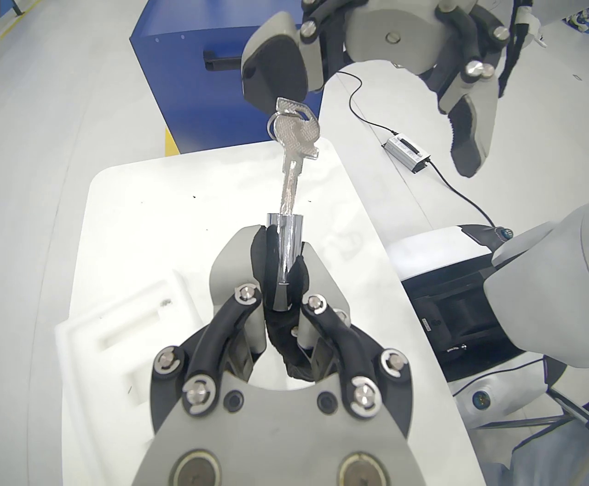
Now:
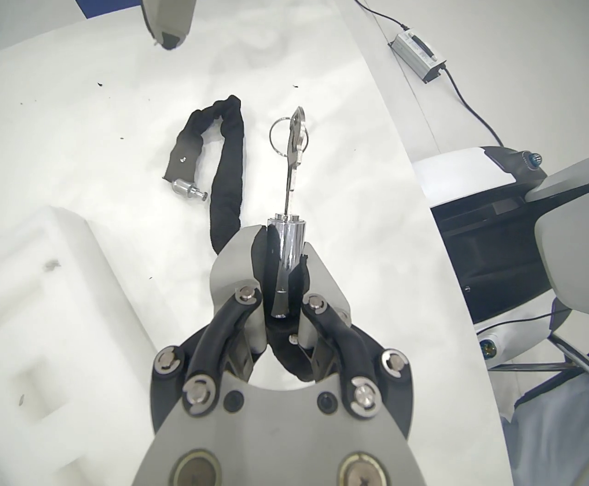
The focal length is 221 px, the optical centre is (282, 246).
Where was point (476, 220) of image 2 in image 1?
[462, 285]
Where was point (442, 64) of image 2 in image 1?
[427, 158]
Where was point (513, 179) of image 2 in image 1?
[489, 250]
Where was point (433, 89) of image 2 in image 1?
[422, 178]
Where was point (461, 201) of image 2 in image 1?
[444, 269]
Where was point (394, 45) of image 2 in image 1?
[386, 146]
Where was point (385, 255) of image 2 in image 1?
[368, 305]
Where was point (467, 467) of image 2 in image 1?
[443, 471]
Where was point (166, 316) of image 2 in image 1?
hidden
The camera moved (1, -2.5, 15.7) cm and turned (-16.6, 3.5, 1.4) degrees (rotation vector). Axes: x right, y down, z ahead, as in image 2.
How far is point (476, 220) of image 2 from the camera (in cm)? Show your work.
In image 1: (462, 285)
Lens distortion: too large to triangulate
Depth ≈ 60.4 cm
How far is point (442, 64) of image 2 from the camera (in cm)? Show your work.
In image 1: (427, 158)
Lens distortion: too large to triangulate
Depth ≈ 101.5 cm
